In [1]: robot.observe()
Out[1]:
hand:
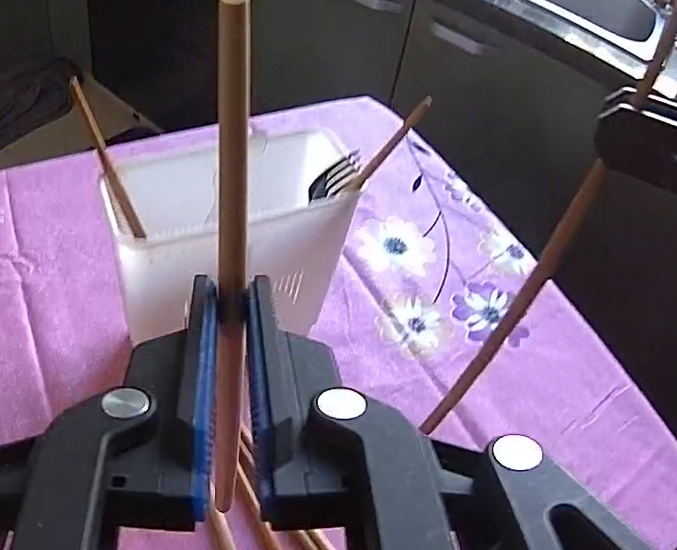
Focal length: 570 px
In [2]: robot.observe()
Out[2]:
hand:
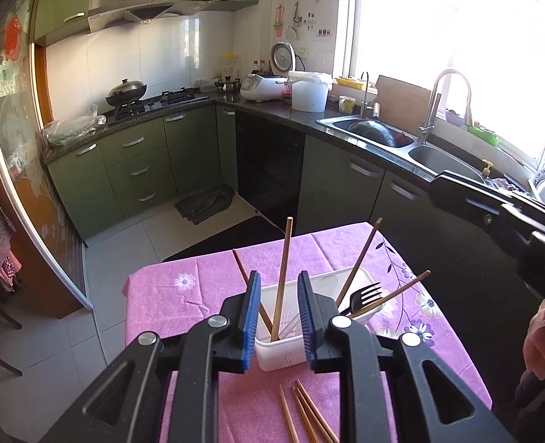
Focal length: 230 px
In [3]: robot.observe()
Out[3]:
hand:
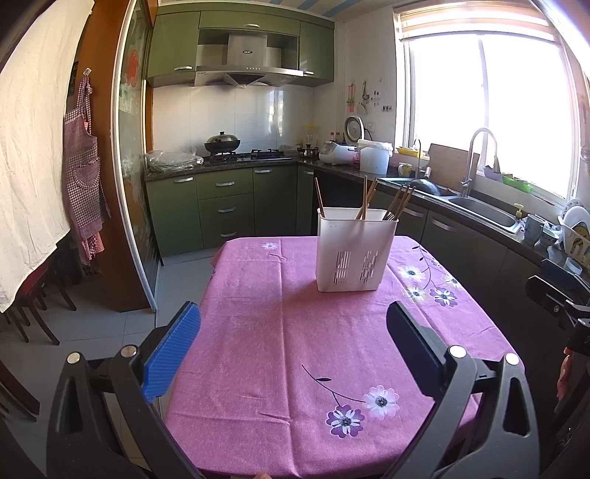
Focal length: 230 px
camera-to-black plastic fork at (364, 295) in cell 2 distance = 24 cm
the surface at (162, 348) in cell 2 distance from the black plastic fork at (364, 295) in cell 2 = 23 cm
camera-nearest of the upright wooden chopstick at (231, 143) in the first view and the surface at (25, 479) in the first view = the surface at (25, 479) in the first view
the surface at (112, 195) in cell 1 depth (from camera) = 29 cm
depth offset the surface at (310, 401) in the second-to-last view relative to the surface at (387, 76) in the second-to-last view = -75 cm
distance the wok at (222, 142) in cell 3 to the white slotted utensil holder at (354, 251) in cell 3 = 170 cm
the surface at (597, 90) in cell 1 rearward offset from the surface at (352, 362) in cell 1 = 29 cm
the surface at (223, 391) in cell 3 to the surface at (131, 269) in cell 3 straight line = 122 cm
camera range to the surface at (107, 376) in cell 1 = 38 cm
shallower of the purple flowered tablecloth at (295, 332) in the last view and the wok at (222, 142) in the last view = the purple flowered tablecloth
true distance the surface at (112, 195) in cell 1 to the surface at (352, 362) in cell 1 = 22 cm
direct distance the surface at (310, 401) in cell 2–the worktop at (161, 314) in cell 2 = 29 cm
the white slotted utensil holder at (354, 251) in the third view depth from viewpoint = 40 cm
